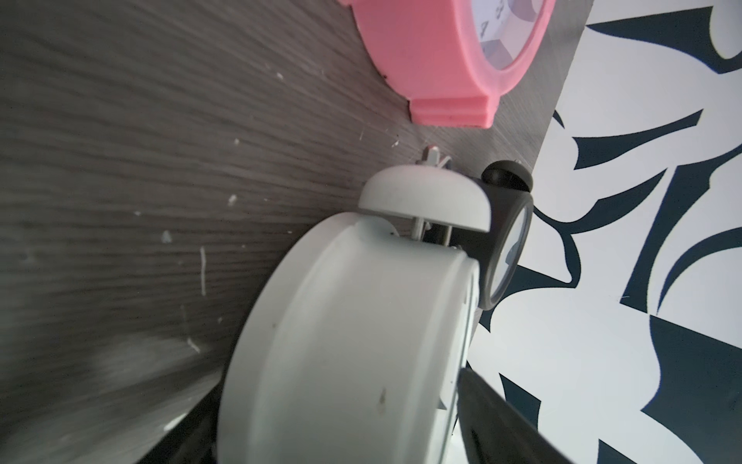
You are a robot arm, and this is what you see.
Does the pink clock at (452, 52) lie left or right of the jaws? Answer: right
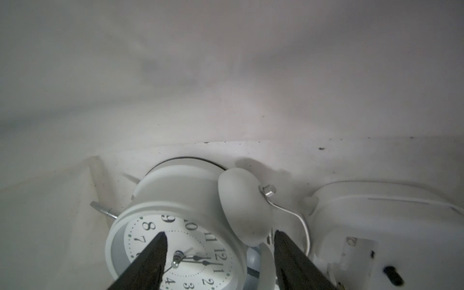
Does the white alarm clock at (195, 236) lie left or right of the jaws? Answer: left
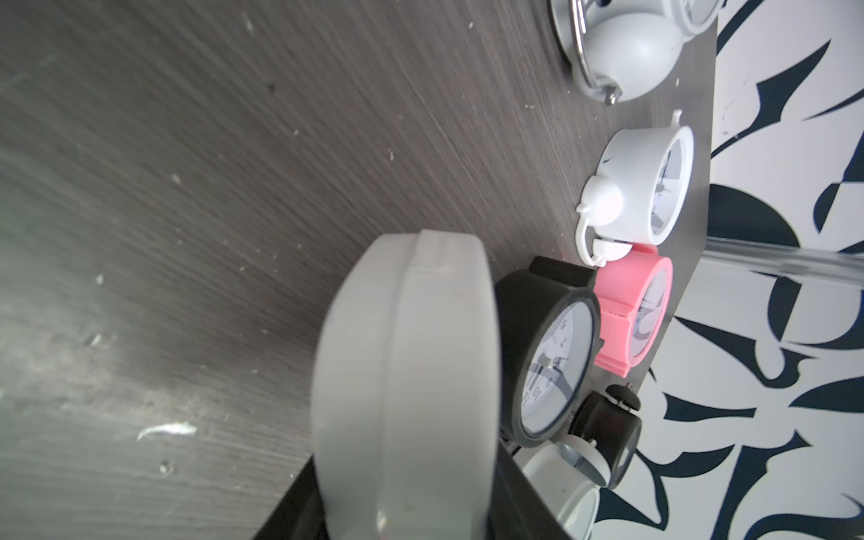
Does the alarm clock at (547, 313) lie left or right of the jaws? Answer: right
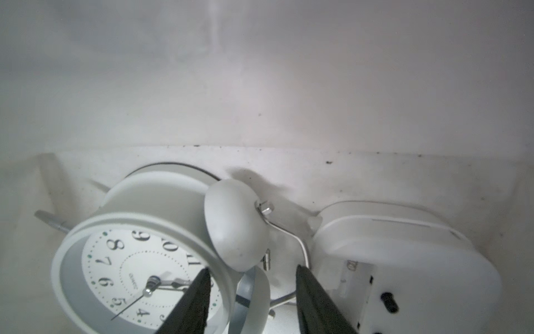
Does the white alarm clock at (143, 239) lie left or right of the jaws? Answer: left
